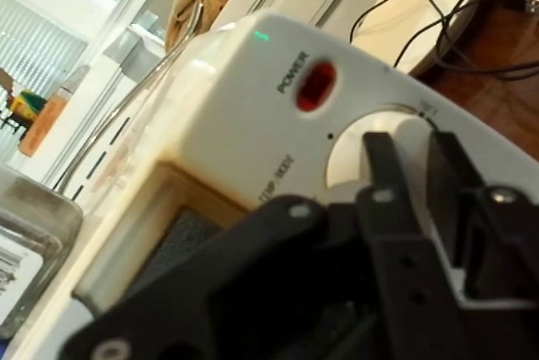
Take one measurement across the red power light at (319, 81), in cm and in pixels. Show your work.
Real size ~ 1.8 cm
Opposite edges: (299, 109), (333, 64)
Size in pixels = sqrt((333 - 299)**2 + (109 - 64)**2) = 56 px
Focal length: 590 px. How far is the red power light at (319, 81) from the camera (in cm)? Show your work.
Distance from the camera = focal length * real size / size in pixels = 590 * 1.8 / 56 = 19.0 cm
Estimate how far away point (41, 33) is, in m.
1.992
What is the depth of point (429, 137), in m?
0.164
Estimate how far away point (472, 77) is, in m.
0.468
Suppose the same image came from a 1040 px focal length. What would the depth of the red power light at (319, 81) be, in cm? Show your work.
Distance from the camera = focal length * real size / size in pixels = 1040 * 1.8 / 56 = 33.4 cm
